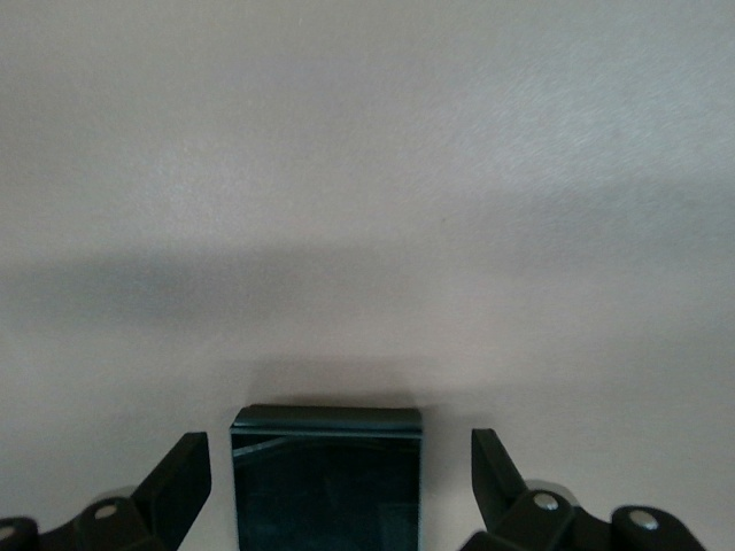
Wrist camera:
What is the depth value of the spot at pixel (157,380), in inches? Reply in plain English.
Along the camera's viewing axis, the spot at pixel (157,380) is 7 in out.
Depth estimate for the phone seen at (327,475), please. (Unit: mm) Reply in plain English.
The phone seen at (327,475) has a depth from the camera of 161 mm.
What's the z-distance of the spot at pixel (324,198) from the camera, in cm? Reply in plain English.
Looking through the camera, the spot at pixel (324,198) is about 16 cm away.
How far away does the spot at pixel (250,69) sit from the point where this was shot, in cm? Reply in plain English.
The spot at pixel (250,69) is at a depth of 16 cm.
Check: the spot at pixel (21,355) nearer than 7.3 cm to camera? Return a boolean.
False
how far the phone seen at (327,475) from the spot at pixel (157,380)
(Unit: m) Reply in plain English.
The 3D distance between the phone seen at (327,475) and the spot at pixel (157,380) comes to 0.08 m.
